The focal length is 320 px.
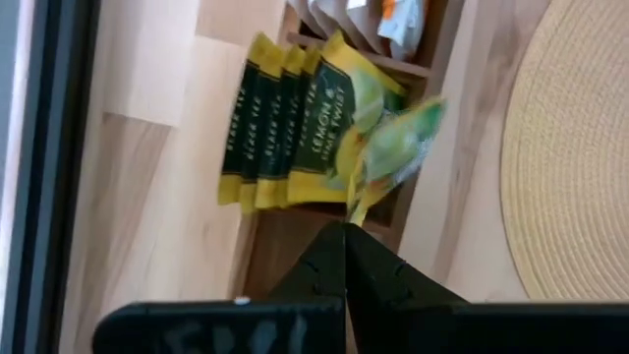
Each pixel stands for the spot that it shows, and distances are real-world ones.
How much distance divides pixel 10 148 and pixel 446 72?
266 mm

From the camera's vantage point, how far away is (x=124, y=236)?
199 millimetres

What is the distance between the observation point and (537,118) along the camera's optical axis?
20.4 centimetres

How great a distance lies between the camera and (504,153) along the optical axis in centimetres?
20.7

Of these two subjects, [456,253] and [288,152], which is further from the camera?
[456,253]

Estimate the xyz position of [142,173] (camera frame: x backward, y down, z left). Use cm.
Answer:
(-19.3, -0.4, 10.6)

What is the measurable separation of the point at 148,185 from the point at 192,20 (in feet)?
0.332

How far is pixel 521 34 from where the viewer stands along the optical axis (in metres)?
0.196

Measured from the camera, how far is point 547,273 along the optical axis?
8.81 inches

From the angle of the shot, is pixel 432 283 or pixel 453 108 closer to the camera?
pixel 432 283

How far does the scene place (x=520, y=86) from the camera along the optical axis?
0.200 m

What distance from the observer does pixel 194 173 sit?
195 millimetres

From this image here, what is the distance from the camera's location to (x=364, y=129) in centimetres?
13.3

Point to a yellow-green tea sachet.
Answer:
(399,147)

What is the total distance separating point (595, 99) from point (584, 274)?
4.81 inches

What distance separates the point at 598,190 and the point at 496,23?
133 mm

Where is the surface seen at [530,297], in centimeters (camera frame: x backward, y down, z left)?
(-22.6, 8.4, -15.3)
